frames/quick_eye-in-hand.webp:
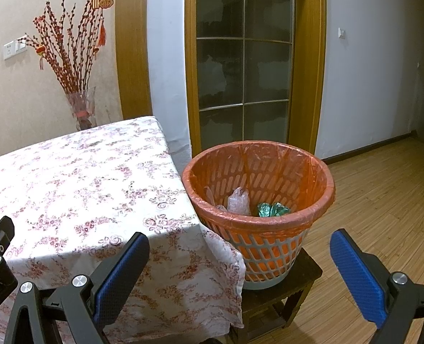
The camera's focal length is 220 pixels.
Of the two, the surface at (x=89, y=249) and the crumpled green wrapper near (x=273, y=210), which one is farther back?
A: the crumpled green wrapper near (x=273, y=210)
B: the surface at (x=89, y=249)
A
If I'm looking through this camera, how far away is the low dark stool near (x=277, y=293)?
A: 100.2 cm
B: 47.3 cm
B
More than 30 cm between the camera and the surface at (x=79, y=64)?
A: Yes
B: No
A
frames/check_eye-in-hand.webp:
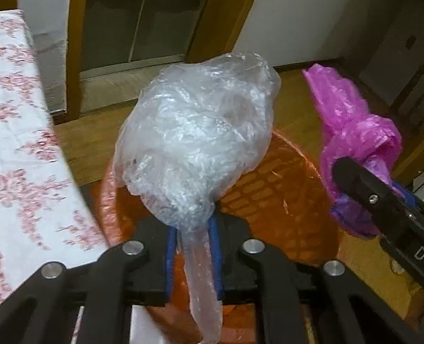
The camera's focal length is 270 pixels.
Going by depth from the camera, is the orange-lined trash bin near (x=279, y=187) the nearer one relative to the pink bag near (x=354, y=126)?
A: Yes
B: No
B
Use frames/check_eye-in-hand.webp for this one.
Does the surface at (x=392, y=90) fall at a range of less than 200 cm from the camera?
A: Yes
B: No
B
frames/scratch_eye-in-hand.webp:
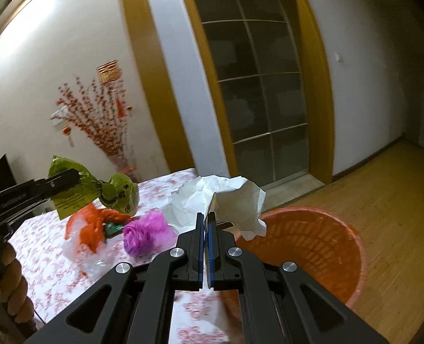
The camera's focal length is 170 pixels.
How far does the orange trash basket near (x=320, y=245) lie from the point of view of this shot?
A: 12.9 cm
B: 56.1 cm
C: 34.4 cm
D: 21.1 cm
C
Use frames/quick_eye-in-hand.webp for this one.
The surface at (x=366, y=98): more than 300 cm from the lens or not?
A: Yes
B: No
B
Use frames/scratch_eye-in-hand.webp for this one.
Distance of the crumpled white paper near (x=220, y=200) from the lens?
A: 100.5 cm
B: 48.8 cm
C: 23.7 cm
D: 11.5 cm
D
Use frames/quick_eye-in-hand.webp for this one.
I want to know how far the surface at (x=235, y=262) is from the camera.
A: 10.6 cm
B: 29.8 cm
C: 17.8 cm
B
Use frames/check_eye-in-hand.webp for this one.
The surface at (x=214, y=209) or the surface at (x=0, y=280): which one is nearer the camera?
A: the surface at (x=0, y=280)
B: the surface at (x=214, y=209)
B
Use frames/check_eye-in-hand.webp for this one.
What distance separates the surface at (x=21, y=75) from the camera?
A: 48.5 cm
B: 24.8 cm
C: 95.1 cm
B
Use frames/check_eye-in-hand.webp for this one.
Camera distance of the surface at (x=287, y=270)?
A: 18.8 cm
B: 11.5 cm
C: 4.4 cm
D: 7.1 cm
D
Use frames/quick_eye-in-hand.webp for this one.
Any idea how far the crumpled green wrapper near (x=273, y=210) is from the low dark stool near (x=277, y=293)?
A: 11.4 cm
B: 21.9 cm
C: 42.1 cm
B
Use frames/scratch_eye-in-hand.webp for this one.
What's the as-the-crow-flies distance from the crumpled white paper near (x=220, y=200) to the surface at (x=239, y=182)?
1.9 cm
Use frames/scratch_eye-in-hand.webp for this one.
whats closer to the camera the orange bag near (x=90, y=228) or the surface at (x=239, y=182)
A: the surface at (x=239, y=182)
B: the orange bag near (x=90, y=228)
A
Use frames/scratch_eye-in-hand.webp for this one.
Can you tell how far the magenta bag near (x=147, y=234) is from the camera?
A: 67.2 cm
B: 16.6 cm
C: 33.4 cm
C
